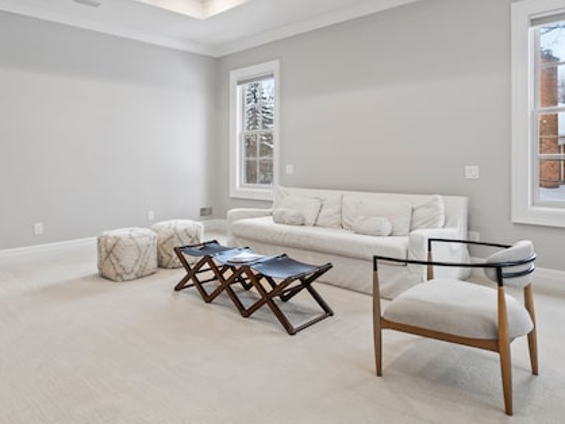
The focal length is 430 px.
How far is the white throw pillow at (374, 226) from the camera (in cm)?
402.0
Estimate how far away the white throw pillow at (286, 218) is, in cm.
472.7
